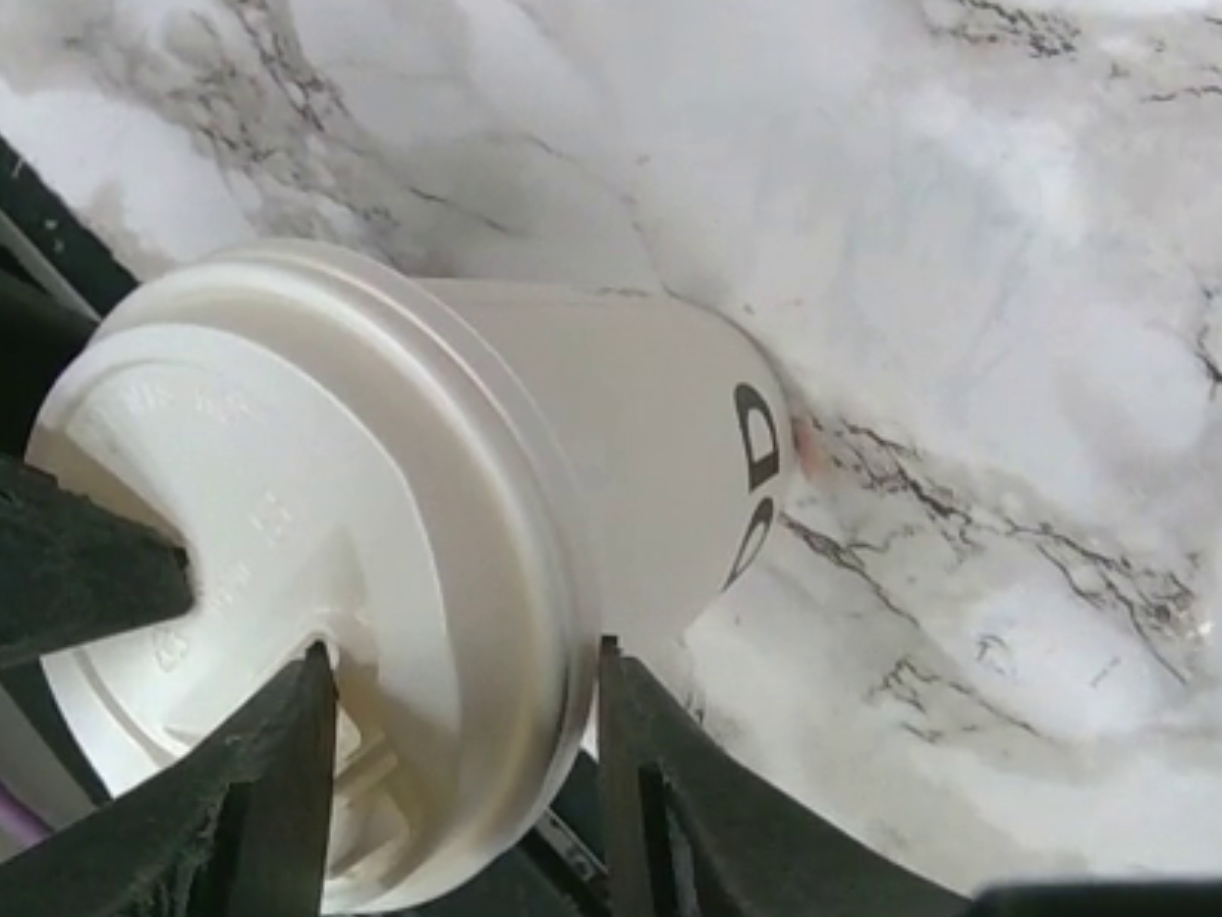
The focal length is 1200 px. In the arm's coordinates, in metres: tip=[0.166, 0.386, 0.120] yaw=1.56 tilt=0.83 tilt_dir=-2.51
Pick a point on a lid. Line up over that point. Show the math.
Lid: pixel (328, 557)
Going straight down, the gripper lands at: (466, 687)
Gap right in the picture ≈ -0.013 m
Gap up in the picture ≈ 0.017 m
Picture right, in the arm's axes = (cos(yaw), sin(yaw)) = (cos(1.56), sin(1.56)) = (0.011, 1.000)
Picture up, in the arm's axes = (-sin(yaw), cos(yaw)) = (-1.000, 0.011)
Move = gap right × picture right + gap up × picture up = -0.013 × (0.011, 1.000) + 0.017 × (-1.000, 0.011) = (-0.017, -0.013) m
New position = tip + move = (0.166, 0.386) + (-0.017, -0.013) = (0.149, 0.373) m
Distance to move = √((-0.017)² + (-0.013)²) = 0.021 m
Lined up before moving (within 0.02 m)? 0.021 ≥ 0.02, so no
